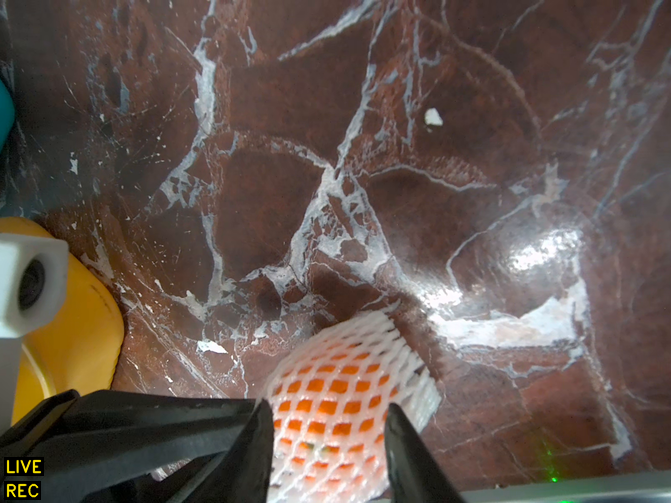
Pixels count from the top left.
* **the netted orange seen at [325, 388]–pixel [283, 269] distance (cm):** 6.7
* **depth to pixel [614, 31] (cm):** 9.3
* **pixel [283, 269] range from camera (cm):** 16.6
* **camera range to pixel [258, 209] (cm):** 15.9
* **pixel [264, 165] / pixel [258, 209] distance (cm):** 2.4
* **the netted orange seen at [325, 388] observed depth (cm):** 12.5
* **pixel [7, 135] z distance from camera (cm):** 21.4
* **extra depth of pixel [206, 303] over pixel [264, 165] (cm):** 4.9
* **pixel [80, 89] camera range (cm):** 17.4
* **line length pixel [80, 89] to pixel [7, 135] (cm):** 10.4
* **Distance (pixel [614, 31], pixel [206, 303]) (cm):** 23.1
